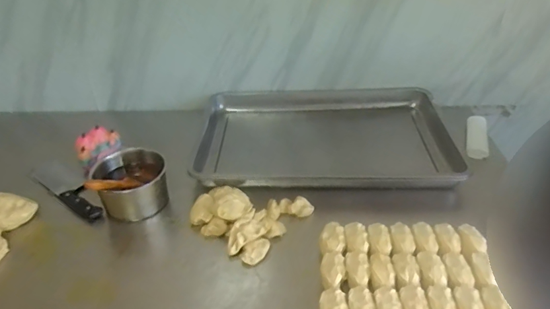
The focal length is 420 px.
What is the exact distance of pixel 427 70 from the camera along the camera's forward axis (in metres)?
1.222

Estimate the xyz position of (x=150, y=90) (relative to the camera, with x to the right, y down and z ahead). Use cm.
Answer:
(-40.5, -20.9, 135.8)

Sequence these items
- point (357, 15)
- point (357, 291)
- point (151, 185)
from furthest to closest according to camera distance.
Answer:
point (357, 15) → point (151, 185) → point (357, 291)

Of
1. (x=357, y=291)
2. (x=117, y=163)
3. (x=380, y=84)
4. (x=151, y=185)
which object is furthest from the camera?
(x=380, y=84)

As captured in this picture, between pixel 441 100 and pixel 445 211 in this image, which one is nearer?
pixel 445 211

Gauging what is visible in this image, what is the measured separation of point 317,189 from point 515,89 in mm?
699

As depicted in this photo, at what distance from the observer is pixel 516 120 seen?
4.249 ft

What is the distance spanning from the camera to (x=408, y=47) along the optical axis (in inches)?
46.31

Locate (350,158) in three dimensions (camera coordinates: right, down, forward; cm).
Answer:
(24.4, 1.4, 138.6)

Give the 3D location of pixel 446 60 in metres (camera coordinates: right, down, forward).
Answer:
(0.474, -0.261, 1.202)

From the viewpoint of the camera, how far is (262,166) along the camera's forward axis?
1.280m

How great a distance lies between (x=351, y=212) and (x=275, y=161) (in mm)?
387

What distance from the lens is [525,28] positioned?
1135 mm

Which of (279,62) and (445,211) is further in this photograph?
(279,62)

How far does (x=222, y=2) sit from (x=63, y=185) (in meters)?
0.640

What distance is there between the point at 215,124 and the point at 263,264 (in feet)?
1.771

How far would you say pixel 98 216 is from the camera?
96.0cm

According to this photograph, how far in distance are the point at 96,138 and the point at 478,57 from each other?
3.489 ft

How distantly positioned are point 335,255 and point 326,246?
0.029 meters

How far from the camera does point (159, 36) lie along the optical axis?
124.3 centimetres

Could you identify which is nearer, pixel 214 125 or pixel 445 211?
pixel 445 211

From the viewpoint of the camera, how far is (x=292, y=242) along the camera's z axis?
874 mm

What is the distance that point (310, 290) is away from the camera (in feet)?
2.469
